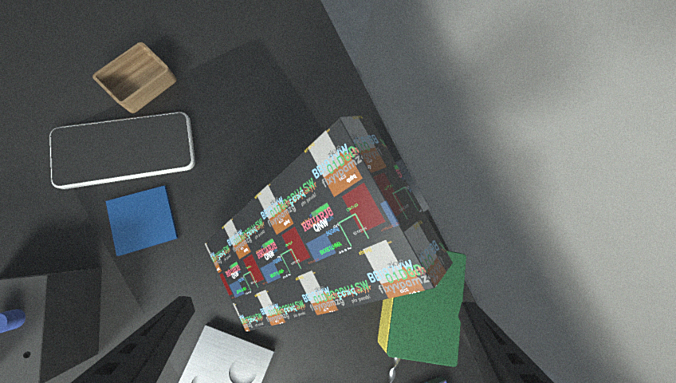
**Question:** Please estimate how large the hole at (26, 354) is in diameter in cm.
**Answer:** Roughly 0.5 centimeters

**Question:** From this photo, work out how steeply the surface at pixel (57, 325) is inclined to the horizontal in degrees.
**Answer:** Roughly 90°

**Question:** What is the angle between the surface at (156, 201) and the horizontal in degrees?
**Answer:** Roughly 0°

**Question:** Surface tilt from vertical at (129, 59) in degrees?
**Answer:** Roughly 0°

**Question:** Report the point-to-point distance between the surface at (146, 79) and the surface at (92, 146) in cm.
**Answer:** Roughly 9.8 centimeters

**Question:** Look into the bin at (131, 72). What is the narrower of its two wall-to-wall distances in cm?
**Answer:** Roughly 4.3 centimeters

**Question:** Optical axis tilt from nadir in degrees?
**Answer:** Roughly 13°

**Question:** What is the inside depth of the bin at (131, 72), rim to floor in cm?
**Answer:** Roughly 2.0 centimeters

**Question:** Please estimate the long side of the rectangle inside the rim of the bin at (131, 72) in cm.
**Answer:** Roughly 6.2 centimeters

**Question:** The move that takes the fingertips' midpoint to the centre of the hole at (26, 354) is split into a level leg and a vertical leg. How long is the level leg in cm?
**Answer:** Roughly 23.4 centimeters

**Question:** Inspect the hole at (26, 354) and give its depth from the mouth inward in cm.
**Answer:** Roughly 0.4 centimeters

